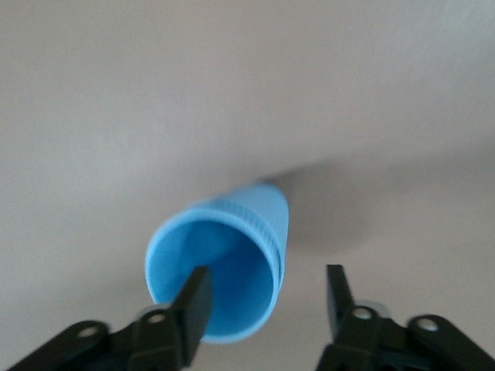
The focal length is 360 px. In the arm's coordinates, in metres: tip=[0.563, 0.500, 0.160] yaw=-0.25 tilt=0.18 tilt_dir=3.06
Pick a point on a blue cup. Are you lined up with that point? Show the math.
Blue cup: pixel (232, 242)
Spot straight below the gripper: (278, 259)
Gap right in the image ~ -0.058 m
Gap up in the image ~ -0.031 m, ignoring height (the point only appears above the landing spot because of the viewpoint)
Image right, in the arm's axes = (cos(yaw), sin(yaw)) = (cos(-0.25), sin(-0.25)) = (0.969, -0.247)
Image up, in the arm's axes = (-sin(yaw), cos(yaw)) = (0.247, 0.969)
Move = gap right * image right + gap up * image up = -0.058 * (0.969, -0.247) + (-0.031) * (0.247, 0.969) = (-0.064, -0.016) m
New position = tip + move = (0.563, 0.500) + (-0.064, -0.016) = (0.499, 0.484) m
Length of the move = sqrt((-0.064)**2 + (-0.016)**2) = 0.066 m
Lined up (within 0.02 m)? 0.066 >= 0.02, so no
